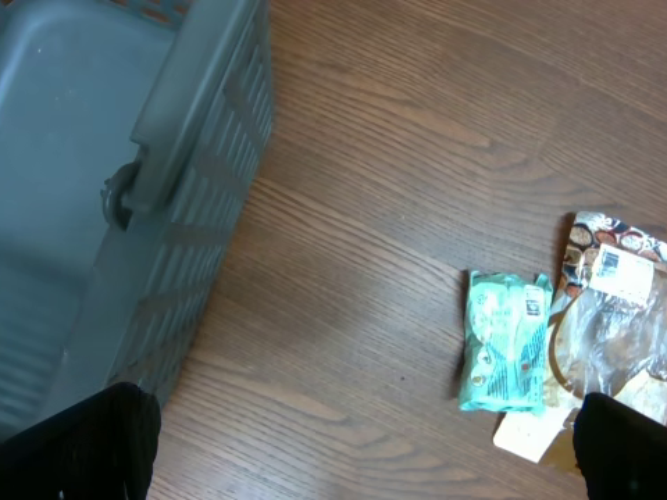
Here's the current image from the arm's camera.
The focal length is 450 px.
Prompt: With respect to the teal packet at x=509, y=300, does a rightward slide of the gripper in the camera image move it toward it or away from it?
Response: toward it

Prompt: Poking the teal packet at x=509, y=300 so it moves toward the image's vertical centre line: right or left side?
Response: right

